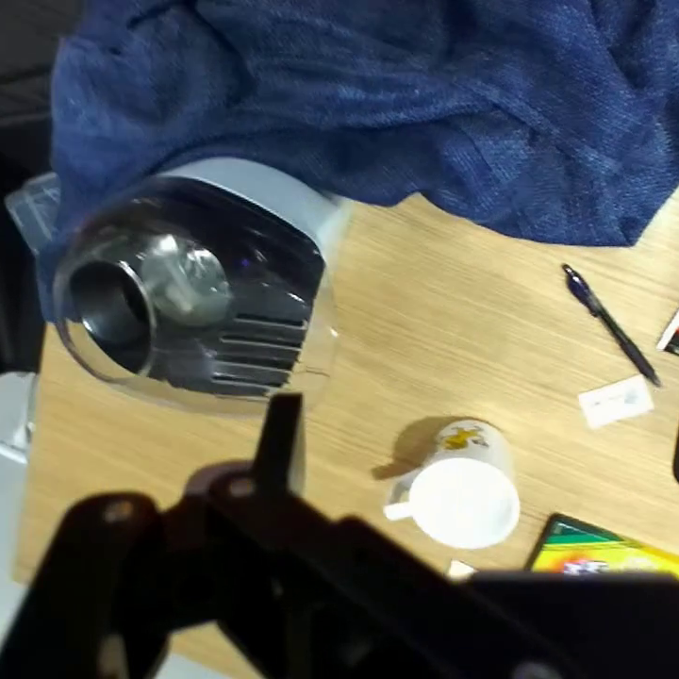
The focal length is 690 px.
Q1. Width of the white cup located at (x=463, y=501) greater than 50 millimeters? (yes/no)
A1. Yes.

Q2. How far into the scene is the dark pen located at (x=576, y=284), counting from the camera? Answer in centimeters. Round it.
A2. The depth is 60 centimeters.

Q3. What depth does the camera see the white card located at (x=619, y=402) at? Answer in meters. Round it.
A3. Looks like 0.63 meters.

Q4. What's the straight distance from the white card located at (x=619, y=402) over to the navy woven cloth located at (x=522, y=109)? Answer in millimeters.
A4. The distance is about 288 millimeters.

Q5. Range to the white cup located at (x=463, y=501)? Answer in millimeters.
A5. Approximately 626 millimeters.

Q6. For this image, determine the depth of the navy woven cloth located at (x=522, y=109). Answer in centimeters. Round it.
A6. Maybe 49 centimeters.

